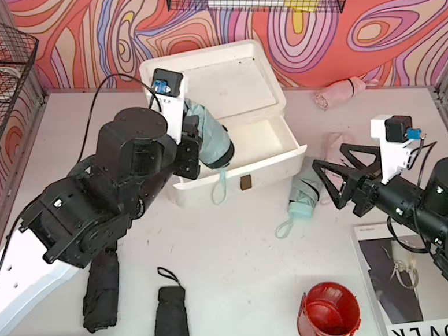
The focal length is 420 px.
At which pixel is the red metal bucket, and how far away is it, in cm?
(330, 313), 83.3 cm
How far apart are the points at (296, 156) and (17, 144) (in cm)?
78.1
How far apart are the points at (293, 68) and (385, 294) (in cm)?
64.5
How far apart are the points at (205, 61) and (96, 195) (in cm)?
53.1
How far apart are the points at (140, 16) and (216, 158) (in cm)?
54.7
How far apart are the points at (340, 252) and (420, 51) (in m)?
0.622
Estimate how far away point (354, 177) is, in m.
0.581
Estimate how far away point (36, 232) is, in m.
0.426
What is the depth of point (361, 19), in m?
1.105
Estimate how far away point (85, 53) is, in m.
1.177
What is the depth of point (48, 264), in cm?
40.6
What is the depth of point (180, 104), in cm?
53.8
